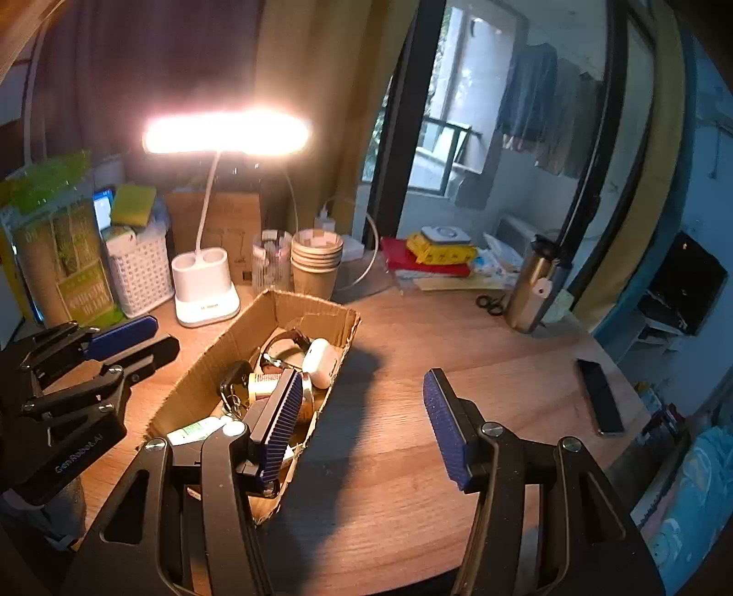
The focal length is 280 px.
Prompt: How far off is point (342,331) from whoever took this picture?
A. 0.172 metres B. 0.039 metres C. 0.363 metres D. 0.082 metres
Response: C

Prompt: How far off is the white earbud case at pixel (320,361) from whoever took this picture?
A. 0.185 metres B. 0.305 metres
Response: B

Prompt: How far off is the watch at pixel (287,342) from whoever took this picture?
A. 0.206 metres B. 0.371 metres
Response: B

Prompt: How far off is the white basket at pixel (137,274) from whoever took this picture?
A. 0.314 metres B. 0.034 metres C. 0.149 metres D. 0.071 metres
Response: A

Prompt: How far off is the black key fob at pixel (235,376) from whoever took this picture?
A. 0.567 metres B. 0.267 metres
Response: B

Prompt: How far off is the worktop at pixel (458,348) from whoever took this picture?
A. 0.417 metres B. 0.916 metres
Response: A

